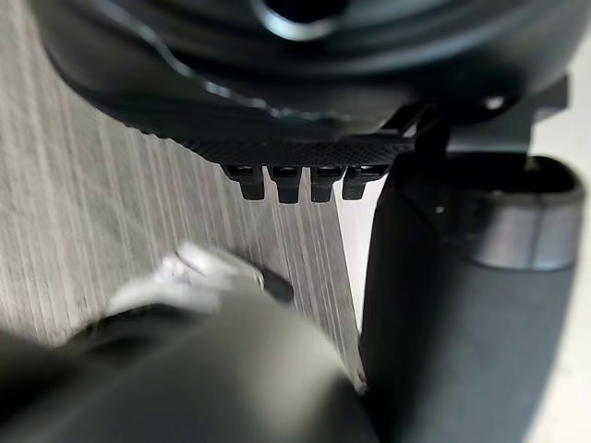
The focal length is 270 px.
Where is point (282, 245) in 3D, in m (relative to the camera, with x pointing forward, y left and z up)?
(0.645, 0.060, -0.021)

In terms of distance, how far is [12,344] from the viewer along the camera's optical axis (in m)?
0.064

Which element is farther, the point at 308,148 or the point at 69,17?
the point at 308,148

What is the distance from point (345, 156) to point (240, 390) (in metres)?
0.063

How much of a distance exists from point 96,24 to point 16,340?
0.251 ft

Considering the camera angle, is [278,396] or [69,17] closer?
[69,17]

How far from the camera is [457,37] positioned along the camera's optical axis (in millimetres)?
39

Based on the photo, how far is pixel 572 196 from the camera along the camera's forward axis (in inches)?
1.70

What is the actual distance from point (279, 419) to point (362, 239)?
588mm

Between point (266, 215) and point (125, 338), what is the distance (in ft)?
1.827

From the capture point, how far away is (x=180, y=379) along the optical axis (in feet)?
0.217

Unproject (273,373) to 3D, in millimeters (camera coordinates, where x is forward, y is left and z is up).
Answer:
(68, 8, -34)

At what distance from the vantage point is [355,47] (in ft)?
0.130

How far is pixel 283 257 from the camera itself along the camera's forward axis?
64.5cm

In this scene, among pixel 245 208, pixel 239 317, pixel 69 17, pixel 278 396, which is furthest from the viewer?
pixel 245 208

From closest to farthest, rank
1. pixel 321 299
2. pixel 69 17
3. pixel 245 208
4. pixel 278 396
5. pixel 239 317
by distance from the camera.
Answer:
pixel 69 17
pixel 278 396
pixel 239 317
pixel 245 208
pixel 321 299

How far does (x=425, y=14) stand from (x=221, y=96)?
1.31 inches

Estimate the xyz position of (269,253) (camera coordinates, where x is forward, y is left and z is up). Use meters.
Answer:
(0.630, 0.088, -0.039)

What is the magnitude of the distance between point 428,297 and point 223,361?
2.03 inches

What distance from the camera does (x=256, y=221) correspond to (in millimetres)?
620

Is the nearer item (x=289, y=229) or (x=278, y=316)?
(x=278, y=316)

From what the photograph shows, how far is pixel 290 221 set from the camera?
0.656 metres

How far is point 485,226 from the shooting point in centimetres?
4.4
